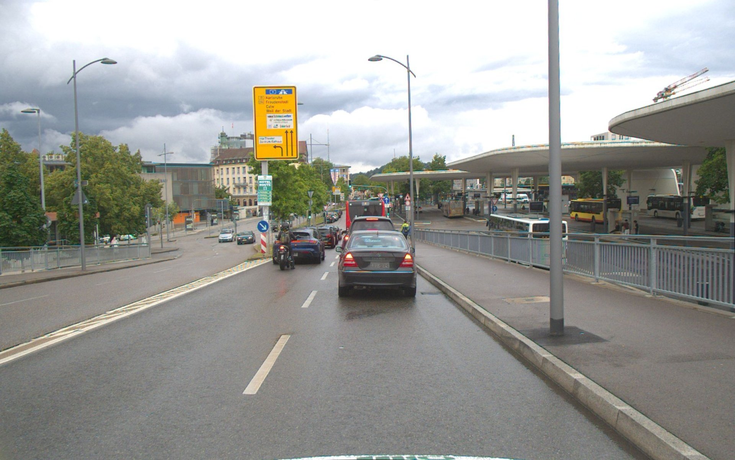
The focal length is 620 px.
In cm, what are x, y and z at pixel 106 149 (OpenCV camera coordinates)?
(-2672, -728, 6176)

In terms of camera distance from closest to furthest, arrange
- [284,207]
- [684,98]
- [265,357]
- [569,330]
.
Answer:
[265,357], [569,330], [684,98], [284,207]

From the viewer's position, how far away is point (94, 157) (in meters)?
60.3

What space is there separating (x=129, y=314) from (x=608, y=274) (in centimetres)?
920

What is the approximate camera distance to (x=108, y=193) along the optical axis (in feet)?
190

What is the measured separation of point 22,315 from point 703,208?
80.6 meters

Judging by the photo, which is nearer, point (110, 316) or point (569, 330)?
point (569, 330)

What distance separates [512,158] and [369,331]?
38537 mm

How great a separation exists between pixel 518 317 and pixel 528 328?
1088mm

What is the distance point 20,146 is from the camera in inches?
2425

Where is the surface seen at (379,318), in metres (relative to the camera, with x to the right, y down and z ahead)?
(0.09, 1.46, 10.34)

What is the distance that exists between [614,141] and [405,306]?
32.1 m

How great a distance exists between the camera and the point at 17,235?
85.2 ft

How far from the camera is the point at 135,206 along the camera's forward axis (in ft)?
196

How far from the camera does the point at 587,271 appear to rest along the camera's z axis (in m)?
13.7

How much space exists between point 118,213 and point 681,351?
2351 inches

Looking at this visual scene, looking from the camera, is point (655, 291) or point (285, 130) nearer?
point (655, 291)

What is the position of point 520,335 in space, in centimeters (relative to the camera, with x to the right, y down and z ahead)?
(186, 131, 782)

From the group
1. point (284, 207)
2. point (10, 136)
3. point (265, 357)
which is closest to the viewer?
point (265, 357)

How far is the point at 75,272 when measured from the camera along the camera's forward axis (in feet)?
83.6

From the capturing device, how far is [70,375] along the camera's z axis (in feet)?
20.9

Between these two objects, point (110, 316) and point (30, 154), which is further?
point (30, 154)

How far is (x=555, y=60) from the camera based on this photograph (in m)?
7.35
